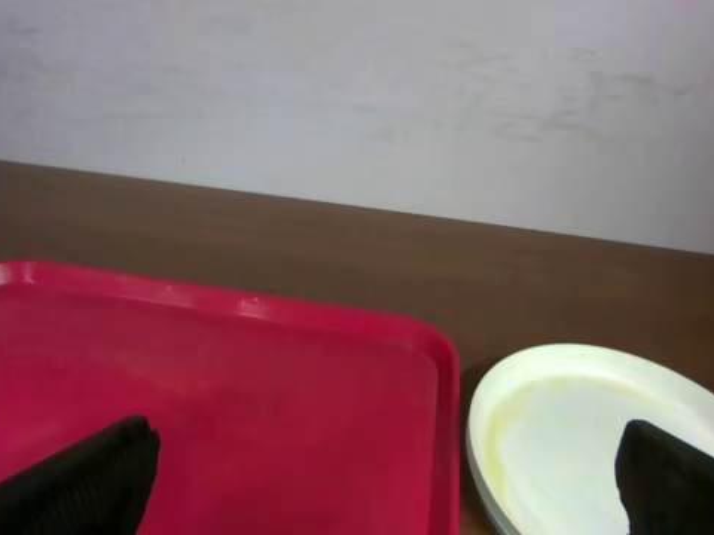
Could you tell me how far apart the surface at <625, 455> and the surface at <208, 456> really are? No need to be exact. Use a full sentence.
The direct distance between the surface at <625, 455> and the surface at <208, 456> works out to 0.25 meters.

the surface at <426, 134> or the surface at <145, 485> nearer to camera
Use a full sentence.
Looking at the surface at <426, 134> and the surface at <145, 485>, the camera sits closer to the surface at <145, 485>.

Can you tell if the surface at <208, 456> is closer to the camera than the surface at <625, 455>? Reply YES or NO.
NO

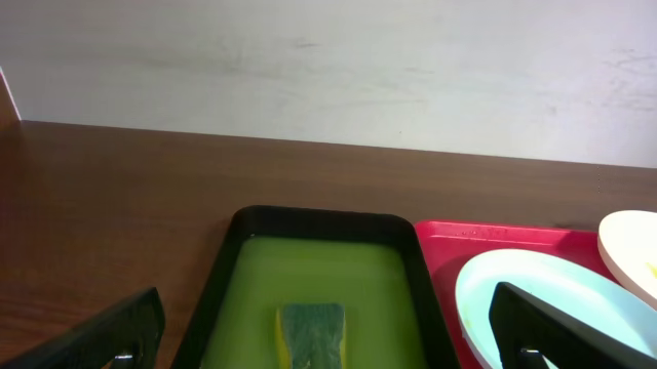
Could you tell me how far apart the surface at <235, 311> and the surface at <596, 170> really are? No need to be exact. Use a full sentence.
The direct distance between the surface at <235, 311> and the surface at <596, 170> works out to 0.69 meters.

the surface at <141, 33> or the surface at <235, 311> nearer to camera
Use a full sentence.
Looking at the surface at <141, 33> and the surface at <235, 311>, the camera sits closer to the surface at <235, 311>.

Can you tell if the surface at <377, 35> is closer to the camera than the surface at <330, 294>? Reply YES or NO.
NO

